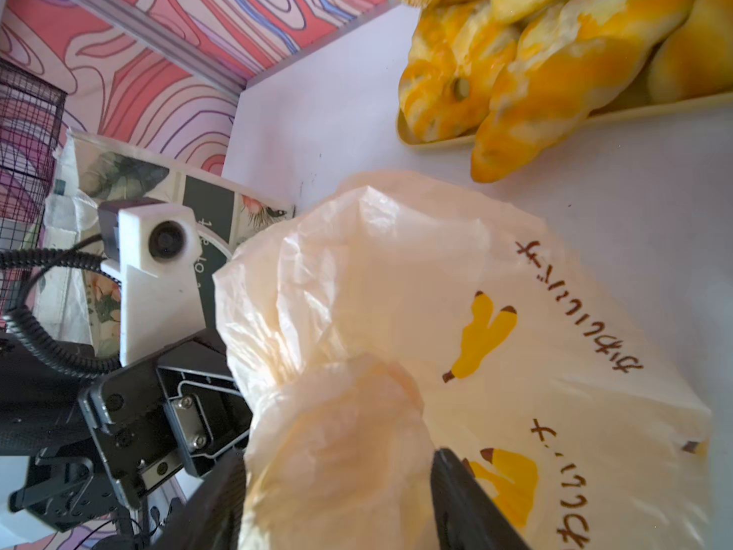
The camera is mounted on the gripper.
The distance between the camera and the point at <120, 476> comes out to 6.2 inches.
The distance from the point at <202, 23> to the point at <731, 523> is 31.7 inches.
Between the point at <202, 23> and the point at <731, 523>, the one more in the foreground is the point at <731, 523>.
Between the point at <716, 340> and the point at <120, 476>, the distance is 12.1 inches.
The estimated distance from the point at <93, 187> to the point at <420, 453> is 14.2 inches.
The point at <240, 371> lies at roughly 4.7 inches from the camera.
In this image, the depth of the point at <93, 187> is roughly 11.6 inches.
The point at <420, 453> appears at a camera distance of 3.8 inches.
